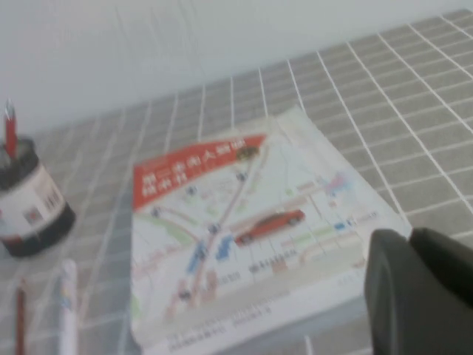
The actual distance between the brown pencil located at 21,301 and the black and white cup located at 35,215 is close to 9.3 cm.
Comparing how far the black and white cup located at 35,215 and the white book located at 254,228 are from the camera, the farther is the black and white cup.
